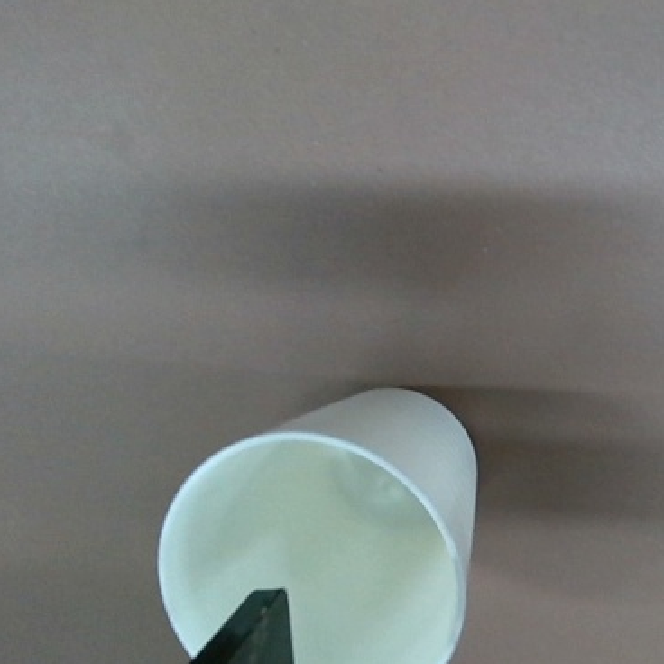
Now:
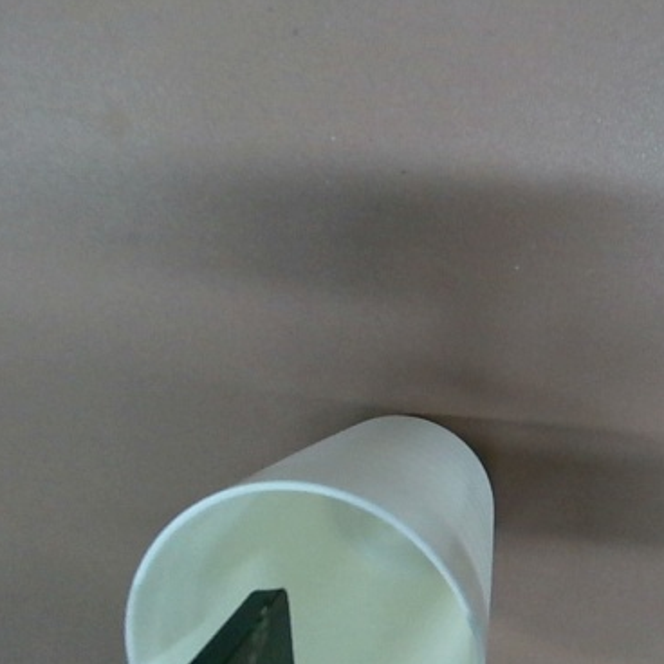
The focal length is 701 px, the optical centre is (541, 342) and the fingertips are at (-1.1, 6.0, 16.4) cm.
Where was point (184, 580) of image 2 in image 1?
[209, 530]
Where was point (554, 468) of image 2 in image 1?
[533, 431]
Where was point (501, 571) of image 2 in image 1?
[482, 520]
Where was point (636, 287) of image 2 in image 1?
[600, 270]
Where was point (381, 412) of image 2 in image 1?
[373, 385]
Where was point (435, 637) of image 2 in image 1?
[425, 578]
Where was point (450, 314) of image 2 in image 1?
[431, 297]
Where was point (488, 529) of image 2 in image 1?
[469, 481]
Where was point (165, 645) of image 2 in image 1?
[195, 590]
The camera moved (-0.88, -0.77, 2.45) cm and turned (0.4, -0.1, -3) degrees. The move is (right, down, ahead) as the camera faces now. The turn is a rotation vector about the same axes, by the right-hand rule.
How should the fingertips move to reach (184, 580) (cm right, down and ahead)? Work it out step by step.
Match in image 1: (209, 530)
Lens distortion: small
Corrected for the turn = (209, 530) rotated by (-0.4, 0.1, 3) degrees = (200, 517)
Disparity in y = 517 - 580 = -63 px
Pixels from centre = 517 - 342 = 175 px
Depth = (focal length · move down - pixels from centre · move ahead) / disparity = (701 · (-0.77) - 175 · 2.45) / (-63) = (-539.77 - 428.75) / (-63) = -968.52 / (-63) = 15.4 cm
Right of the camera = (x - centre x) · depth / focal length = (184 - 541) · 15.4 / 701 = -7.8 cm
Down from the camera = (y - centre y) · depth / focal length = (580 - 342) · 15.4 / 701 = 5.2 cm
From the fingertips = (right, down, depth) - fingertips = (-7.8, 5.2, 15.4) - (-1.1, 6.0, 16.4) = (-6.7, -0.8, -1.0) cm
Would the fingertips close on that exact spot? no
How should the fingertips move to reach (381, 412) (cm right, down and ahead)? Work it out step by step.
Match in image 1: (373, 385)
Lens distortion: small
Corrected for the turn = (373, 385) rotated by (-0.4, 0.1, 3) degrees = (372, 381)
Disparity in y = 381 - 412 = -31 px
Pixels from centre = 381 - 342 = 39 px
Depth = (focal length · move down - pixels from centre · move ahead) / disparity = (701 · (-0.77) - 39 · 2.45) / (-31) = (-539.77 - 95.55) / (-31) = -635.32 / (-31) = 20.5 cm
Right of the camera = (x - centre x) · depth / focal length = (381 - 541) · 20.5 / 701 = -4.7 cm
Down from the camera = (y - centre y) · depth / focal length = (412 - 342) · 20.5 / 701 = 2.0 cm
From the fingertips = (right, down, depth) - fingertips = (-4.7, 2.0, 20.5) - (-1.1, 6.0, 16.4) = (-3.6, -4.0, 4.1) cm
Would the fingertips close on that exact spot? no
